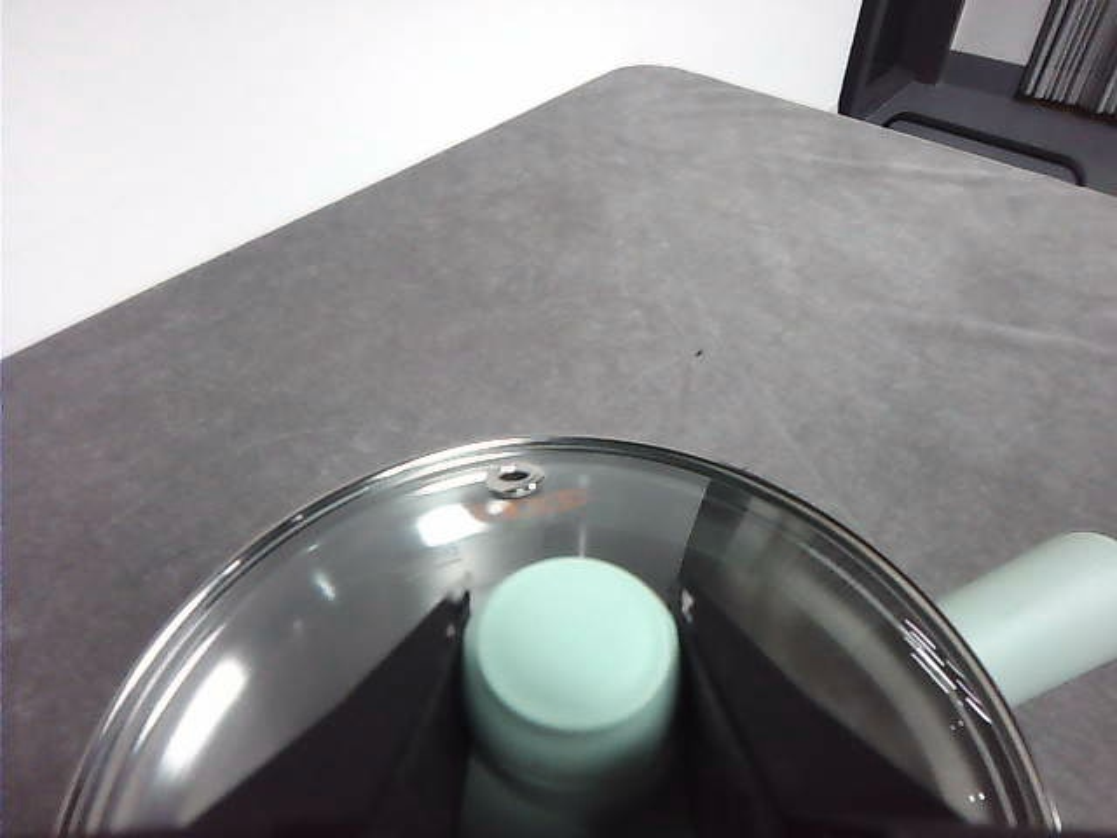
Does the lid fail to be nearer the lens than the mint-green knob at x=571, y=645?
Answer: yes
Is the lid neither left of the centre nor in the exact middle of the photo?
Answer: no
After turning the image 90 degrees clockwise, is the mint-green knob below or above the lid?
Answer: below
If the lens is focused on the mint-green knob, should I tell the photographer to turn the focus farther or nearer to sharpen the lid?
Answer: farther
